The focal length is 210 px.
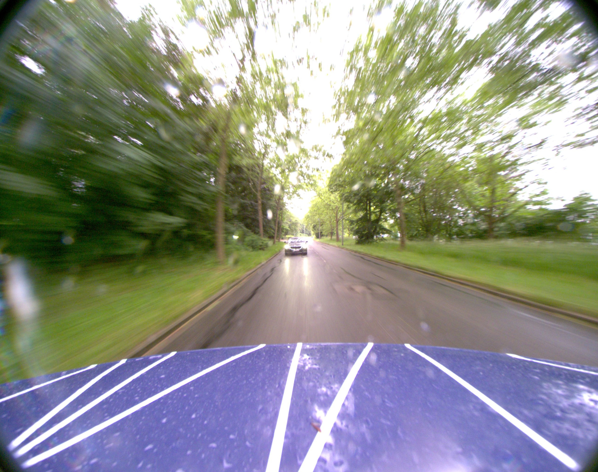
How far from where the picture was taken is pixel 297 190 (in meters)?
28.4

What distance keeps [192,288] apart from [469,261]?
1161 centimetres

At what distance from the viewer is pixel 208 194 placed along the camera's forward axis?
908 centimetres

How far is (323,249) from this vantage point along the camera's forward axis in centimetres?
2352

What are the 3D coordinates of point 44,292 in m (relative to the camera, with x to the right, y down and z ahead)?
(-5.85, 1.25, 4.80)

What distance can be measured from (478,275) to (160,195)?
11831mm

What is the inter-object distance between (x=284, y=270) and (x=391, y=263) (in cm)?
603

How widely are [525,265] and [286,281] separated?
9126mm

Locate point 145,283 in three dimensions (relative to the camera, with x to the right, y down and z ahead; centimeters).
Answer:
(-460, 134, 623)

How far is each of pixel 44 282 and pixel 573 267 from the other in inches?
598

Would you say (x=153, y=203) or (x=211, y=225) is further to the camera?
(x=211, y=225)

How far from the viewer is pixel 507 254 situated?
8706 mm

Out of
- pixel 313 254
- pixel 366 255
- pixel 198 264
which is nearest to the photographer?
pixel 198 264

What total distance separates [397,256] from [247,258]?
9.24 meters

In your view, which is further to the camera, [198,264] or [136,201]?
[198,264]

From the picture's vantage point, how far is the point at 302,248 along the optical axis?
18.5m

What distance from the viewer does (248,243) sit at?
1887cm

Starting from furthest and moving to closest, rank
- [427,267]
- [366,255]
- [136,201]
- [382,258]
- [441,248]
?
[366,255] > [382,258] > [441,248] > [427,267] > [136,201]

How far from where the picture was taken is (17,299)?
4318 mm

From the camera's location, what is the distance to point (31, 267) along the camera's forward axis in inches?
200

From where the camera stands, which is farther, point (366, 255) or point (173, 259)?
point (366, 255)

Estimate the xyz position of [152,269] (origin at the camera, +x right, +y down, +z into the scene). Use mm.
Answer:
(-5360, 1147, 7611)

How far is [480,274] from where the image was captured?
289 inches
